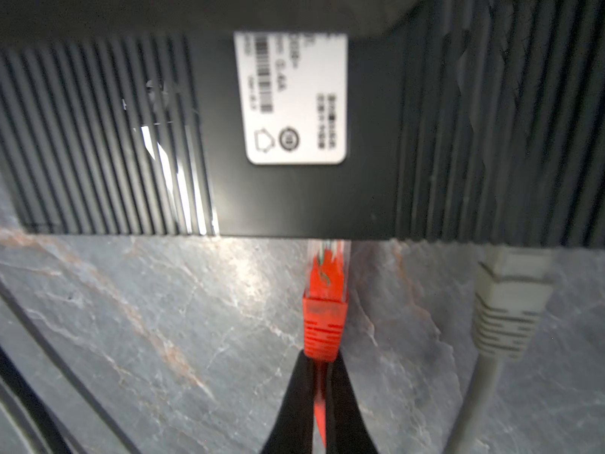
Could you check if the point at x=307, y=314 is closer to the camera than 20 cm? Yes or no? yes
Could you check if the point at x=195, y=420 is closer to the camera than 23 cm? Yes or no? yes
Could you check if the point at x=211, y=349 is closer to the camera than 20 cm? Yes or no? yes
Could you check if the point at x=265, y=367 is closer to the camera than 20 cm? Yes or no? yes
Could you check if the switch located at x=107, y=137 is closer to the camera than 3 cm? Yes or no? no
Could you check if the point at x=483, y=411 is closer to the camera than 4 cm? Yes or no? no
Determine the distance from the point at x=483, y=411 to the switch located at x=107, y=137. About 14.3 cm apart.
